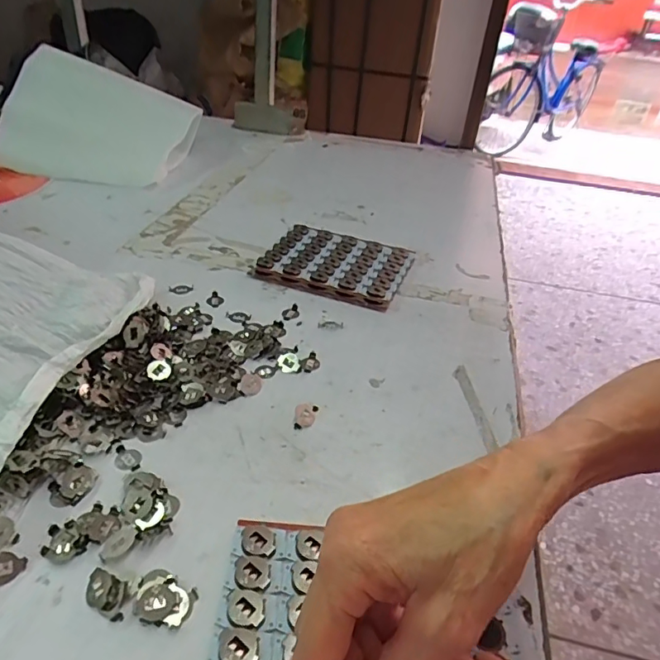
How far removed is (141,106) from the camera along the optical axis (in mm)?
699

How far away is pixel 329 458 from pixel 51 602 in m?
0.169

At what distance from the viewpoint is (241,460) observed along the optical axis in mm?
328

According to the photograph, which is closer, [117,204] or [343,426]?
[343,426]

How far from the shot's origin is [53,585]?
0.841 ft

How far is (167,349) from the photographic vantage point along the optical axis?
398 millimetres

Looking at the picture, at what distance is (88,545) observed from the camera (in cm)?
27.3

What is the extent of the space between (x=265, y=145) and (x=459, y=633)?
83.9 centimetres

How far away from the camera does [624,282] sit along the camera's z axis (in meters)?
2.275

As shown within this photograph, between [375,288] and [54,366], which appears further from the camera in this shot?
[375,288]

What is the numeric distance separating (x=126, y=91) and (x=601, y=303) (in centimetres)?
202.9

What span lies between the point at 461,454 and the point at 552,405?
1.358m

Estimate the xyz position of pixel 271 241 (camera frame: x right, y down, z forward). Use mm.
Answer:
(-67, -101, 575)

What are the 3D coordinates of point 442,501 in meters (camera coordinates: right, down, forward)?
(0.044, 0.067, 0.197)

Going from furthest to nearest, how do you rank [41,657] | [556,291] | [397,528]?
[556,291] → [41,657] → [397,528]

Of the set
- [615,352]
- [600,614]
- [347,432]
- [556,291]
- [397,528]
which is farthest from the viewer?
[556,291]

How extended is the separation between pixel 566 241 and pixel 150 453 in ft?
8.802

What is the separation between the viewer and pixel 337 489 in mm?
316

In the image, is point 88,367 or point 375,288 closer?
point 88,367

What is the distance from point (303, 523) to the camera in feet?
0.953

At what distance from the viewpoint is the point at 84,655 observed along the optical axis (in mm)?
232

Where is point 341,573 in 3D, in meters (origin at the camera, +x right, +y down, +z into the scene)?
(0.004, 0.089, 0.185)

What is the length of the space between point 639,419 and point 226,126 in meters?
0.896
